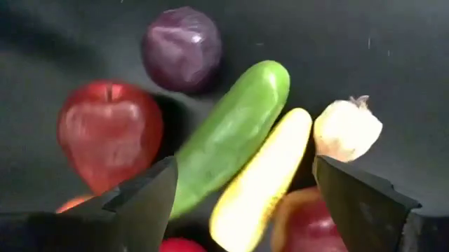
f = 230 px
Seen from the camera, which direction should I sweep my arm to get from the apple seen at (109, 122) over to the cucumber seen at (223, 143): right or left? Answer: Right
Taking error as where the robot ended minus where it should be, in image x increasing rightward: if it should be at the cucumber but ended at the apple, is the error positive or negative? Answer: Negative
